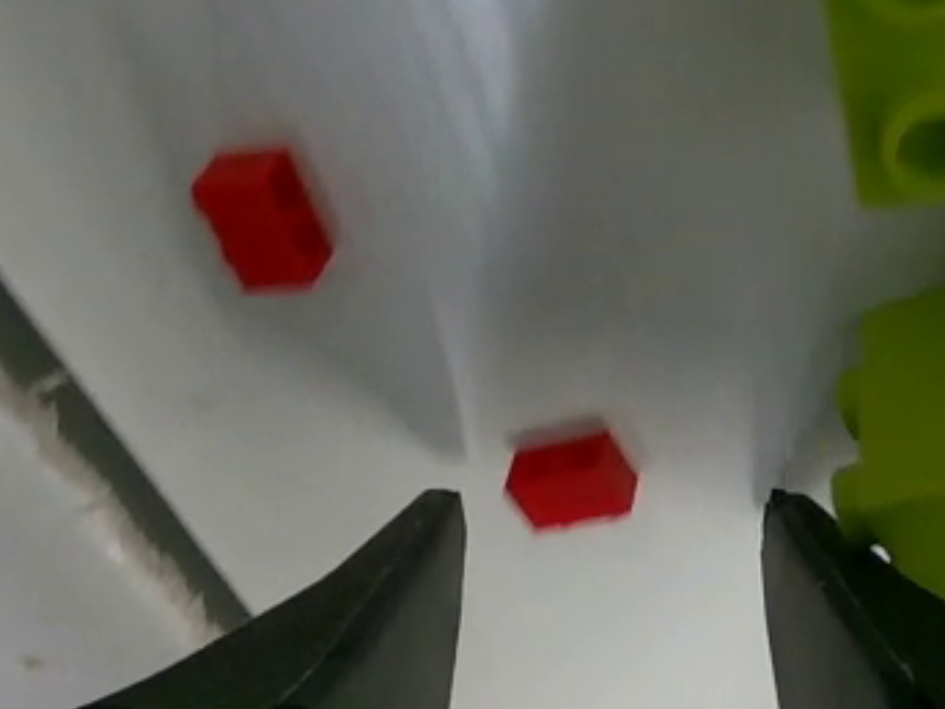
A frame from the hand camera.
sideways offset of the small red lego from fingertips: 0.5 cm to the left
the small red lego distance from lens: 14.9 cm
